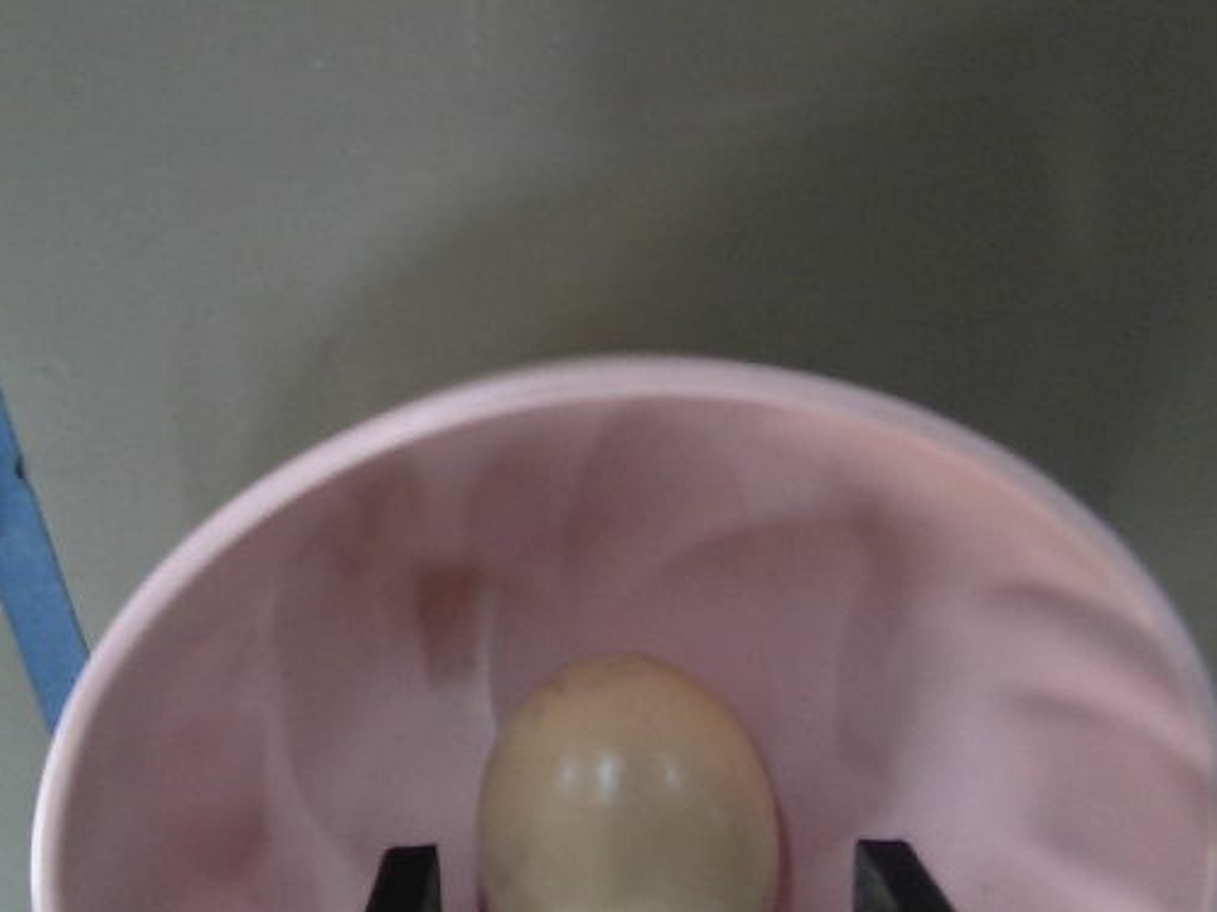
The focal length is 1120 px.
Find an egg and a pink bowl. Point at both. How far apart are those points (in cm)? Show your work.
Egg: at (627, 799), depth ≈ 14.3 cm
Pink bowl: at (954, 668), depth ≈ 15.2 cm
Gap across the image ≈ 4.7 cm
Depth gap = 15.2 - 14.3 = 0.9 cm
Straight-line distance = √(gap across the image² + depth gap²) = √(4.7² + 0.9²) = 4.8 cm
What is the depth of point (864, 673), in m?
0.164
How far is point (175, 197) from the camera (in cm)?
14.9
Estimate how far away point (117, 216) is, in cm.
15.0
